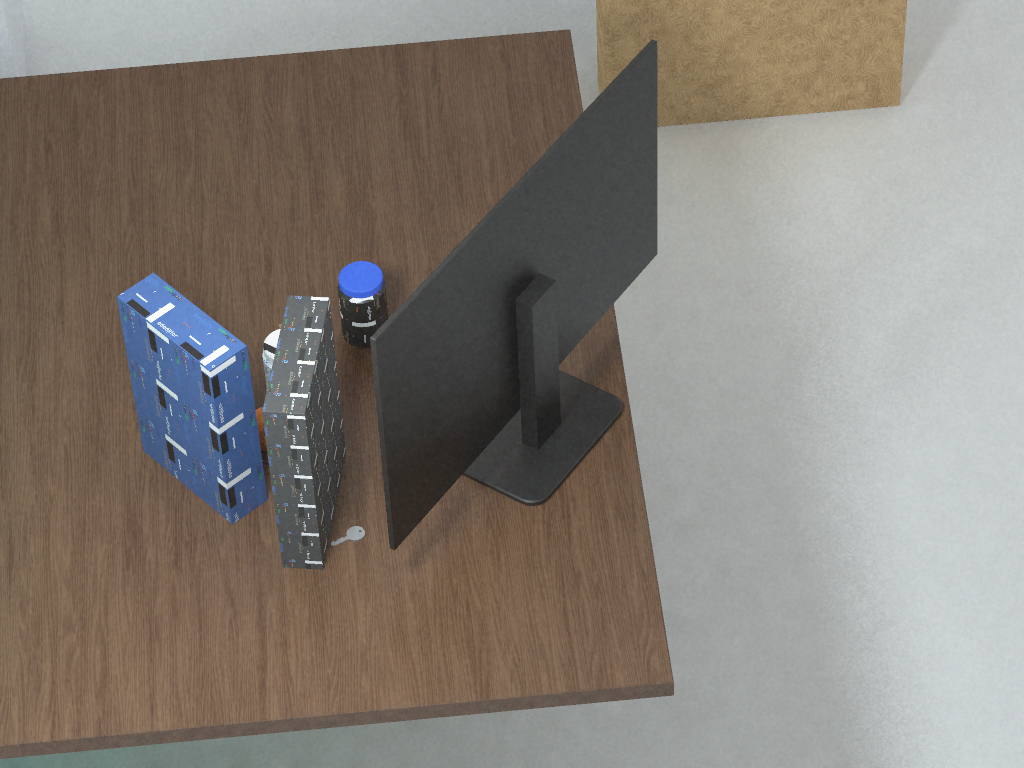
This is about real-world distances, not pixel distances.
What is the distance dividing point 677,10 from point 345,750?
4.806 ft

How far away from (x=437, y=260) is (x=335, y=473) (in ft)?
1.471

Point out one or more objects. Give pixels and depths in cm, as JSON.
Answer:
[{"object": "monitor", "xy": [521, 317], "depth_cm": 416.7}, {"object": "jar", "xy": [361, 302], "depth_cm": 441.6}]

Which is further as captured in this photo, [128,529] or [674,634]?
[674,634]

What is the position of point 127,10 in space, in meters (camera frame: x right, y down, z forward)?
(-0.703, -0.683, 6.049)

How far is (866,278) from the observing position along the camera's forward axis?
552.0 cm

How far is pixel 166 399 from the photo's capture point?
4219 mm

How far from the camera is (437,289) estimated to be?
3952mm

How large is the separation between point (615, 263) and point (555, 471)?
0.293m

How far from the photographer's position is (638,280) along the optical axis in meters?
5.535

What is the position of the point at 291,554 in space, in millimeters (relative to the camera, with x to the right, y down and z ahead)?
(-281, 217, 4208)

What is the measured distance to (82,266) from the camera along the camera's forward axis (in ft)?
15.135

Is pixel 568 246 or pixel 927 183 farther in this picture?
pixel 927 183

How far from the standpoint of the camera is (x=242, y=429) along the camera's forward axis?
4182 mm

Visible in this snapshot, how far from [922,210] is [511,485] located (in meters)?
1.560

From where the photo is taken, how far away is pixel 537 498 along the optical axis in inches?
168.56

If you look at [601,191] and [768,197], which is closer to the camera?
[601,191]

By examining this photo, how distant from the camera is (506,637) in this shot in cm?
414.0
